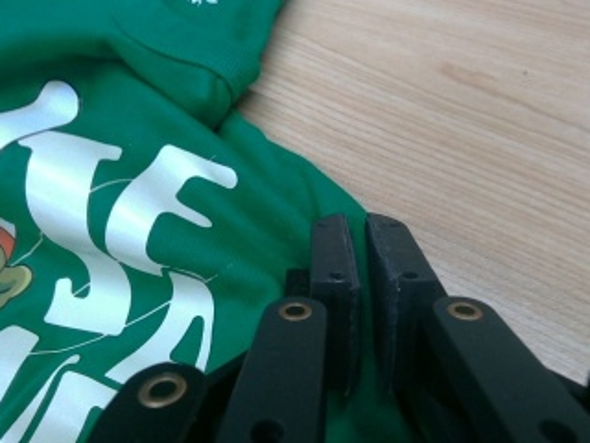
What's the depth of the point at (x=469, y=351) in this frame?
59 mm
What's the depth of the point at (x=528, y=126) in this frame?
130 mm
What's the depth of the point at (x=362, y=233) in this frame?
101 mm
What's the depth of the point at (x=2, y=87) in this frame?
154 mm
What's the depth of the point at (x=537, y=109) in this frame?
132 mm
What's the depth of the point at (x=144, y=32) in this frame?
156 mm
